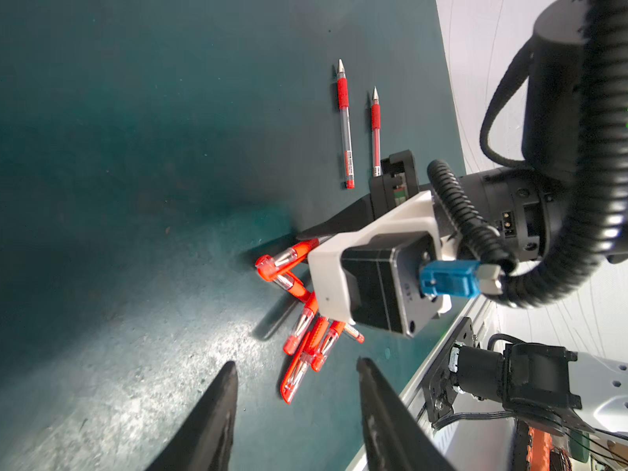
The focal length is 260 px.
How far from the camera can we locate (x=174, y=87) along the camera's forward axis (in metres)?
0.167

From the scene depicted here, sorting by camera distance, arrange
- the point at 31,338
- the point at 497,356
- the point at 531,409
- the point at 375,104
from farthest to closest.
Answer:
the point at 497,356 > the point at 531,409 > the point at 375,104 > the point at 31,338

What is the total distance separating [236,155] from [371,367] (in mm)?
164

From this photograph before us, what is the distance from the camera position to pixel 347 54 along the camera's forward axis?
0.313m

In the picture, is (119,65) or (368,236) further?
(119,65)

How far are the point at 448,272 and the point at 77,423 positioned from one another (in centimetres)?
18.1

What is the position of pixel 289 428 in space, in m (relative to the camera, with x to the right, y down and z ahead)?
(-0.020, 0.144, 0.214)

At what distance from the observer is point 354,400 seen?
0.895 feet

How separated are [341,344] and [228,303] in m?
0.130

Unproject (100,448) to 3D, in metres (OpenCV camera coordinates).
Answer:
(-0.109, 0.101, 0.130)

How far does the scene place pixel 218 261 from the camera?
0.181 metres

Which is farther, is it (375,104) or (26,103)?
(375,104)

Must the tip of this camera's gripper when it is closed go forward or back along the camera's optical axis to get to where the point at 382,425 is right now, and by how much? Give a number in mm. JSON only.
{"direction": "back", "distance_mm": 22}

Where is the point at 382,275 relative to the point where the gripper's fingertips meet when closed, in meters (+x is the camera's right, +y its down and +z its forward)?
(0.031, -0.034, 0.004)

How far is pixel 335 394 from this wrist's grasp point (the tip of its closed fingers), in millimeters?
185

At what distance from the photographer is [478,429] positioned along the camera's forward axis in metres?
0.494

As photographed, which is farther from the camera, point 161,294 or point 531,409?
point 531,409

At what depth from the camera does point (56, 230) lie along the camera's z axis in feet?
0.401

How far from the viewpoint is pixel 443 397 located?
1.263 feet

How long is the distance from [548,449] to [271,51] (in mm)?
903

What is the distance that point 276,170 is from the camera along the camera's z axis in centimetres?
22.3

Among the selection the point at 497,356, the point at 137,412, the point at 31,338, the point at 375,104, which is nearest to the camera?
the point at 31,338

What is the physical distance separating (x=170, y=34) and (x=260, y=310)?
0.626 feet

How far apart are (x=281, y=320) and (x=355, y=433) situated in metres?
0.146

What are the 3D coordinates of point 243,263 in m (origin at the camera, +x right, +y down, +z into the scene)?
(-0.053, 0.020, 0.195)

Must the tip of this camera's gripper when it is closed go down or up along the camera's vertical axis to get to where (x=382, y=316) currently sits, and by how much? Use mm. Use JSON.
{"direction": "up", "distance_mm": 18}

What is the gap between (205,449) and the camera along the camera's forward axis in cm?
6.2
